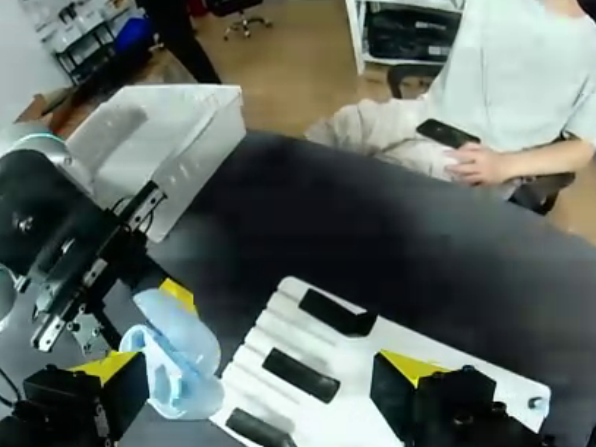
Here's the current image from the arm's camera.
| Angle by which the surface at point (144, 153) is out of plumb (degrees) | 89 |
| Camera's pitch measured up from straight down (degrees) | 36 |
